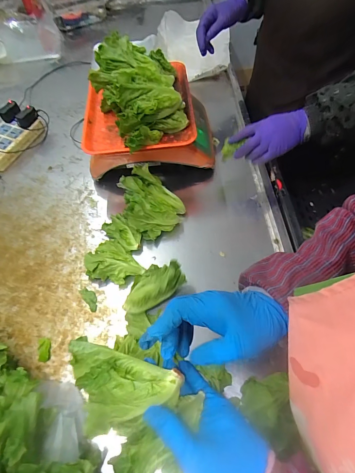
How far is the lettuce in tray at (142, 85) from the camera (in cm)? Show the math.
Edge pixels: (114, 32), (114, 153)
True size ~ 24.5 cm
Size in the image = 153 - 32 = 121 px
Focal length ~ 290 px
Distance = focal length * true size / size in the image = 290 * 24.5 / 121 = 58.7 cm
